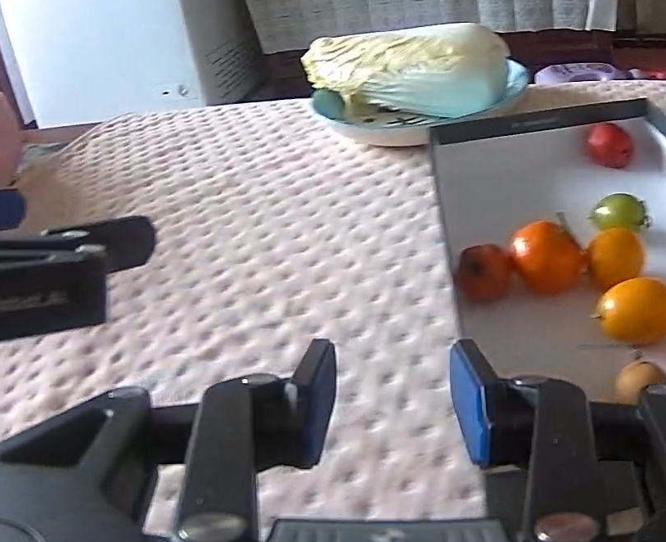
Q: camera to the surface at (277, 178) distance pls
Report lengths in m. Round it.
A: 0.51m
Q: Which one's nearer, the surface at (241, 146) or the surface at (432, 500)?
A: the surface at (432, 500)
Q: Straight-line distance, the surface at (53, 79) to the surface at (432, 500), in m? Round it.
A: 2.25m
Q: How far apart are the surface at (71, 65) and the surface at (277, 178) in real space, point to point, in m? Round it.
A: 1.84m
Q: Depth reading at the surface at (452, 440), in m? Round it.
A: 0.25m
Q: Give the depth of the surface at (53, 79) relative to the camera. Report lengths in m. Round it.
A: 2.03m
Q: Depth reading at the surface at (588, 15), in m? Round it.
A: 1.55m
Q: Compute the depth of the surface at (71, 65) in camera coordinates. Report lengths in m. Round it.
A: 1.97m
